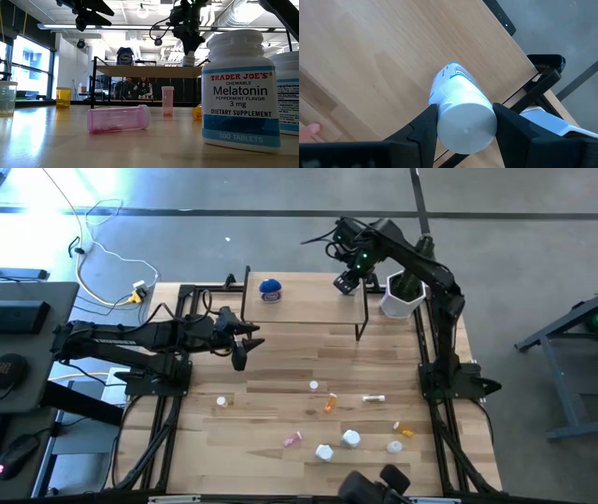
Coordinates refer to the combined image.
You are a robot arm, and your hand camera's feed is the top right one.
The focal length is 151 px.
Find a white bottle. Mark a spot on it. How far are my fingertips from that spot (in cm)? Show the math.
Where the fingertips would meet: pixel (466, 109), depth ~ 10.9 cm
White bottle: pixel (460, 109), depth ~ 8.4 cm
Forward = object depth - fingertip depth = 8.4 - 10.9 = -2.5 cm
Right of the fingertips ~ -0.6 cm
Down from the fingertips ~ -0.4 cm
Straight-line distance = sqrt(forward**2 + right**2 + down**2) = sqrt((-2.5)**2 + (-0.6)**2 + (-0.4)**2) = 2.6 cm
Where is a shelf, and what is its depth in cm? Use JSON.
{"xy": [369, 55], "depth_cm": 16.3}
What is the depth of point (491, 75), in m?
0.176
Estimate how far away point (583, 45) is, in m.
1.192
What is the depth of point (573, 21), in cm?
115.3
